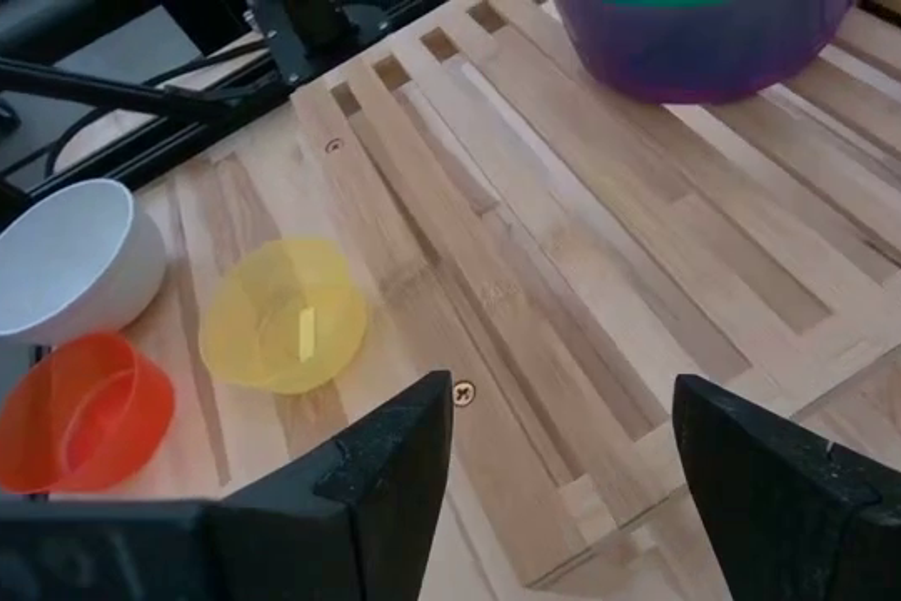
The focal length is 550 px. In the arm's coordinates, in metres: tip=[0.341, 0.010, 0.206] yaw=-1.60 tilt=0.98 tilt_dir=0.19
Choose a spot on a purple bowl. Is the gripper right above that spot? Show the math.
Purple bowl: pixel (703, 39)
Spot straight below the gripper: (611, 464)
Gap right in the image ~ 0.046 m
Gap up in the image ~ 0.115 m
Image right, in the arm's axes = (cos(yaw), sin(yaw)) = (cos(-1.60), sin(-1.60)) = (-0.029, -1.000)
Image up, in the arm's axes = (-sin(yaw), cos(yaw)) = (1.000, -0.029)
Move = gap right * image right + gap up * image up = 0.046 * (-0.029, -1.000) + 0.115 * (1.000, -0.029) = (0.114, -0.049) m
New position = tip + move = (0.341, 0.010) + (0.114, -0.049) = (0.455, -0.039) m
Length of the move = sqrt(0.114**2 + (-0.049)**2) = 0.124 m
Lined up (within 0.02 m)? 0.124 >= 0.02, so no
